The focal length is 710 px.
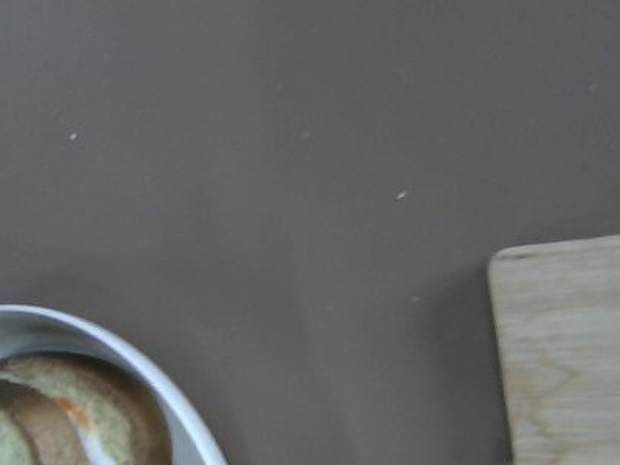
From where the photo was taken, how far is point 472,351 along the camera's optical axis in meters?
0.223

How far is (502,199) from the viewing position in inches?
8.57

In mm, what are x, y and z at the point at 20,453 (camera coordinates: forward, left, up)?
(237, 97, -74)

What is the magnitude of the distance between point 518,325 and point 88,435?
0.538 ft

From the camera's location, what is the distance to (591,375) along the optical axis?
192mm

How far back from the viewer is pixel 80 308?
0.293m

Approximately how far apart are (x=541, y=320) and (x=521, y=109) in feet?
0.210

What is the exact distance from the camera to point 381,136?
9.20 inches

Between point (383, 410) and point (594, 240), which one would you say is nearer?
point (594, 240)

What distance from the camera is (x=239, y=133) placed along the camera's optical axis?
25.6 cm

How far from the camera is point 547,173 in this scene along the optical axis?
212mm

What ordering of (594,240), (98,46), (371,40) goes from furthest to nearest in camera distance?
(98,46)
(371,40)
(594,240)

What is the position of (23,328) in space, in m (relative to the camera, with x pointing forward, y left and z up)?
(0.287, 0.116, -0.039)

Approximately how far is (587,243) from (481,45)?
0.228 feet

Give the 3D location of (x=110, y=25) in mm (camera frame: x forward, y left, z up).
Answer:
(277, 78, 81)

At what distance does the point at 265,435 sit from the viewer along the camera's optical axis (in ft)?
0.849

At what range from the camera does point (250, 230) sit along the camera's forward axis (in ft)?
0.841

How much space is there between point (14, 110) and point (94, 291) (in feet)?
0.281

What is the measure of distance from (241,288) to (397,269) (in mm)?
61

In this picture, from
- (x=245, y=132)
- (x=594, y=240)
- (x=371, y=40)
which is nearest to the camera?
(x=594, y=240)

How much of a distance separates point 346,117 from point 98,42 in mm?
111

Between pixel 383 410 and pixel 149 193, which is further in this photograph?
pixel 149 193

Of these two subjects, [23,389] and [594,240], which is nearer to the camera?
[594,240]
